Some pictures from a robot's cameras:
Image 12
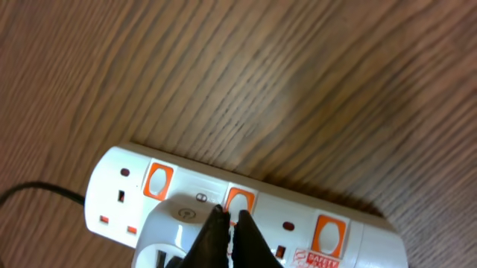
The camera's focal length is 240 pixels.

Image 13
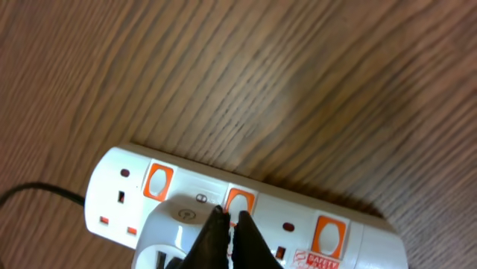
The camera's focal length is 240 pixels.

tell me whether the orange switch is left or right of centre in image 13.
Right
